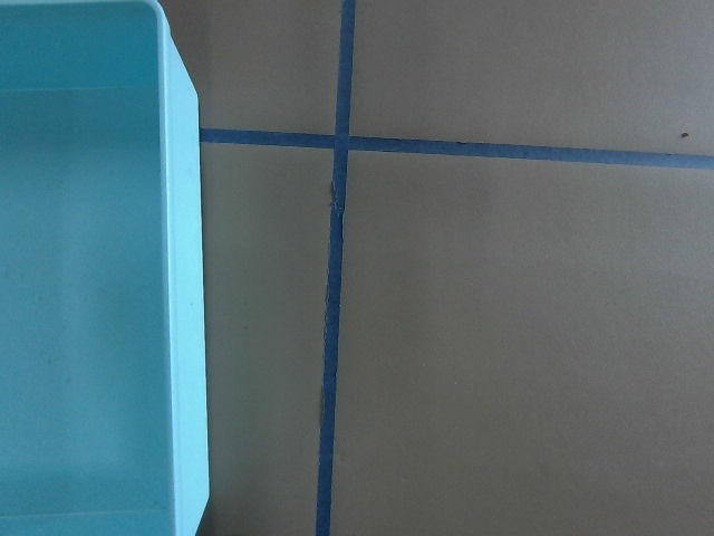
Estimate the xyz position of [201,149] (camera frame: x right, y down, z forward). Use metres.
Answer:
(-0.115, -0.086, 0.379)

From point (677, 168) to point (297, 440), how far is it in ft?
1.155

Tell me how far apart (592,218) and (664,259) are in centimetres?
6.3

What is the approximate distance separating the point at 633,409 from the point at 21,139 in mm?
490

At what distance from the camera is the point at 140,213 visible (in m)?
0.372

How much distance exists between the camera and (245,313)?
14.80 inches

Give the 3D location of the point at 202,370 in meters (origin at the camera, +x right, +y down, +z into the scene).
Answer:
(-0.109, 0.073, 0.361)

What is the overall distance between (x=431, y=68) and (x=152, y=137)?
211mm

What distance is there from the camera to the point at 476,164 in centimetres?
38.6

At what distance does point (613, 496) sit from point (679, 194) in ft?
0.764

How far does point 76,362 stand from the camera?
1.205 ft

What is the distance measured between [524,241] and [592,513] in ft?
0.683

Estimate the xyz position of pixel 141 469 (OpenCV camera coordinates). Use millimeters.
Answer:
(-155, 145, 368)

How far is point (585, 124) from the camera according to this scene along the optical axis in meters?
0.390

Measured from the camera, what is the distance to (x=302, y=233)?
379 millimetres

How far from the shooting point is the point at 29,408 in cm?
36.5

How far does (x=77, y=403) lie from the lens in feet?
1.202

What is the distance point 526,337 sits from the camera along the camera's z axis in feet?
1.261
